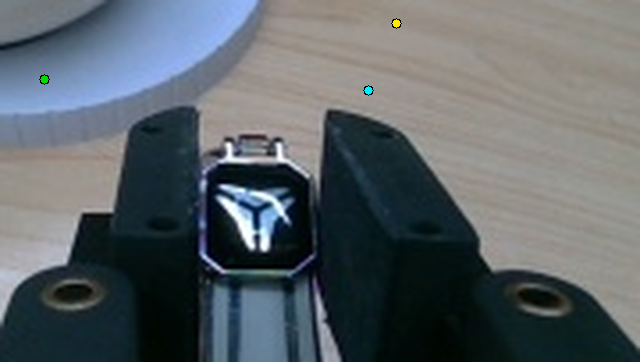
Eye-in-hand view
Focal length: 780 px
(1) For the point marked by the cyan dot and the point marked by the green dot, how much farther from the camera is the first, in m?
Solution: About 0.037 metres
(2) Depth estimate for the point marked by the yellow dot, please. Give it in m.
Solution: About 0.291 metres
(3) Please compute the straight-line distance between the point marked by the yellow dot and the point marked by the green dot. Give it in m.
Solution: About 0.131 metres
